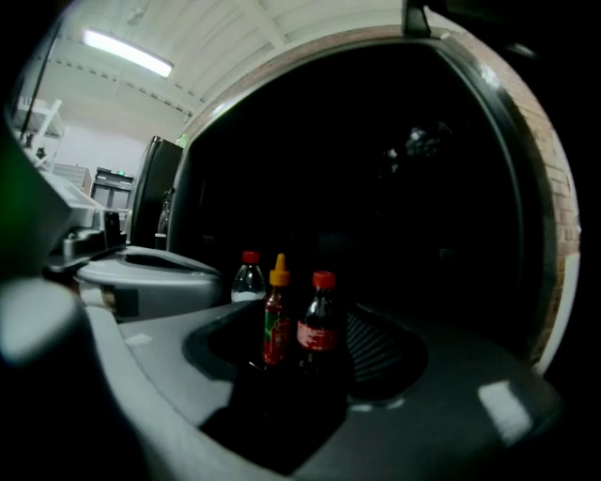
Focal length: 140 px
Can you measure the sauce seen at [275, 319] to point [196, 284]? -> 14.0 cm
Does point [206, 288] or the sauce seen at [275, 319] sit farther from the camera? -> The sauce seen at [275, 319]
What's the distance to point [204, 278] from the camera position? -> 8.4 cm
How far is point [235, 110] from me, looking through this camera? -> 12.3 cm
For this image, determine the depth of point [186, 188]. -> 17.8 cm
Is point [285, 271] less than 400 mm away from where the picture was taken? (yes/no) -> Yes
